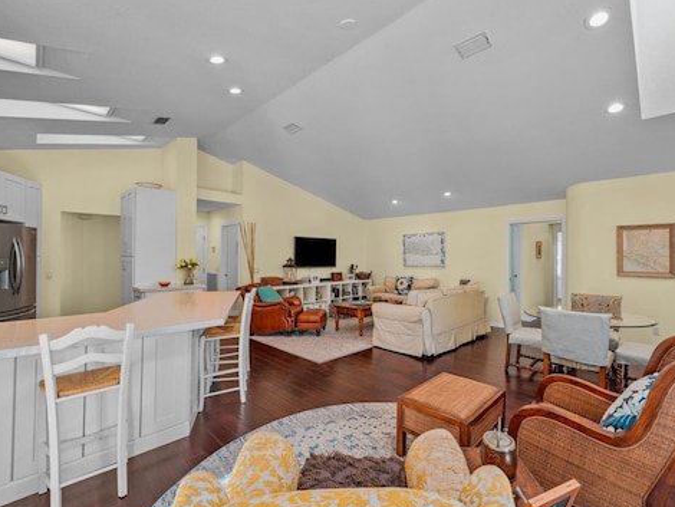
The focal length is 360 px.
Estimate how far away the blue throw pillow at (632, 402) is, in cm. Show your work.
Edge pixels: (655, 372), (614, 432)
Real size: about 33.9 cm
Apparent size = sqrt((655 - 614)^2 + (432 - 372)^2) = 73 px
Distance from the camera = focal length * real size / apparent size = 360 * 33.9 / 73 = 167.2 cm
